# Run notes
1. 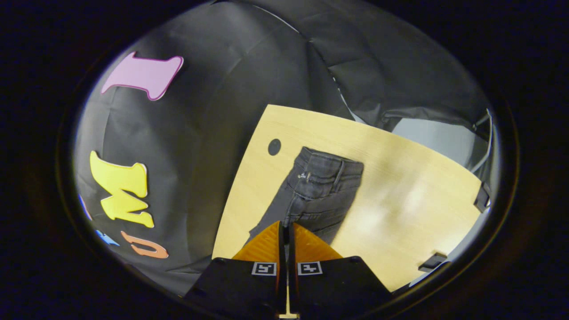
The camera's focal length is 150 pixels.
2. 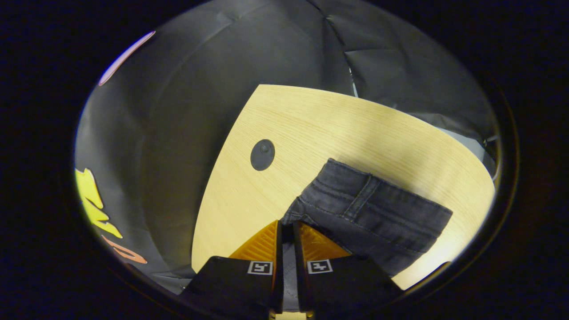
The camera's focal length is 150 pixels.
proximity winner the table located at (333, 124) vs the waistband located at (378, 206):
The waistband.
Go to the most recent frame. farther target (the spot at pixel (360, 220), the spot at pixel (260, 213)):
The spot at pixel (260, 213).
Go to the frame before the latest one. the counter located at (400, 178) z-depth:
193 millimetres.
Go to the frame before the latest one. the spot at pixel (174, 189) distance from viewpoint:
389 millimetres.
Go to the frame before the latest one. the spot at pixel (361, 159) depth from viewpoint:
254 millimetres.
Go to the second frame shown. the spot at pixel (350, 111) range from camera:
160 millimetres.
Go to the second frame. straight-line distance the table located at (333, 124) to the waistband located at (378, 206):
124 millimetres.
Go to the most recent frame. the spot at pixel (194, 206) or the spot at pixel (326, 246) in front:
The spot at pixel (326, 246).
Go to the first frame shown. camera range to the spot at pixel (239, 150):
541 millimetres.
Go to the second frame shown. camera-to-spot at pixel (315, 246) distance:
92 millimetres.
